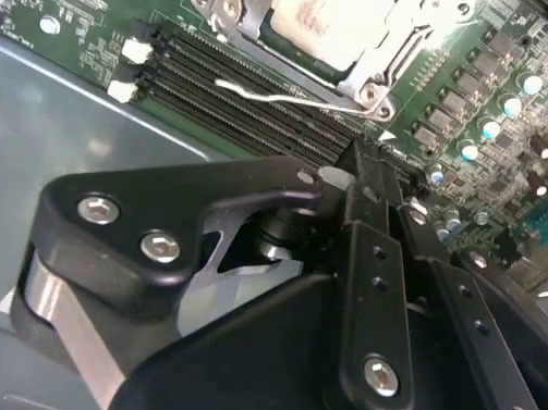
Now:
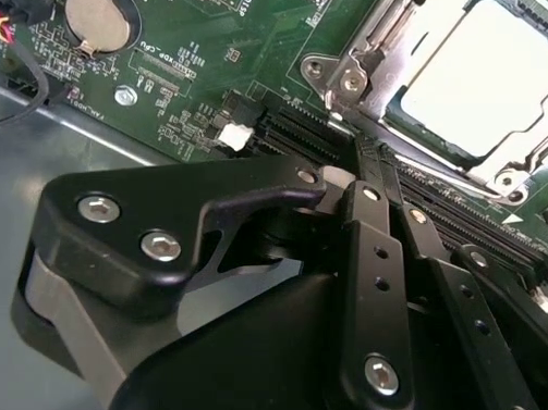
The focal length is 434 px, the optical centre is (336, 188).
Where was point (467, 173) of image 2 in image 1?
[337, 88]
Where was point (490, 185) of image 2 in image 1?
[358, 99]
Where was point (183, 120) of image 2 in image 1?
[100, 47]
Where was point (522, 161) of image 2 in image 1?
[381, 77]
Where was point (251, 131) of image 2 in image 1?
[149, 47]
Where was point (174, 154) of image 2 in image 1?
[95, 80]
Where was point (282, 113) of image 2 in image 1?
[178, 36]
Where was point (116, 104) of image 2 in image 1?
[42, 33]
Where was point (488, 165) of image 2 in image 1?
[352, 80]
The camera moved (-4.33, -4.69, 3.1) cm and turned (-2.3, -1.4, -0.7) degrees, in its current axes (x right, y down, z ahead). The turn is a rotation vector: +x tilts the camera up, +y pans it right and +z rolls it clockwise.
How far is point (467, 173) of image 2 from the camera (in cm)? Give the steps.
Match in image 1: (337, 88)
Lens distortion: small
Without the rotation = (337, 88) rotated by (2.3, 1.4, 0.7) degrees = (349, 70)
Shift in x = 349 - 467 = -118 px
Pixels from centre = 349 - 336 = 13 px
Depth = (focal length · move right - pixels from centre · move ahead) / shift = (434 · (-4.33) - 13 · 3.1) / (-118) = (-1879.22 - 40.3) / (-118) = -1919.52 / (-118) = 16.3 cm
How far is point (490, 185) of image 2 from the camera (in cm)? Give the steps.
Match in image 1: (358, 99)
Lens distortion: small
Without the rotation = (358, 99) rotated by (2.3, 1.4, 0.7) degrees = (370, 81)
Shift in x = 370 - 490 = -120 px
Pixels from centre = 370 - 336 = 34 px
Depth = (focal length · move right - pixels from centre · move ahead) / shift = (434 · (-4.33) - 34 · 3.1) / (-120) = (-1879.22 - 105.4) / (-120) = -1984.62 / (-120) = 16.5 cm
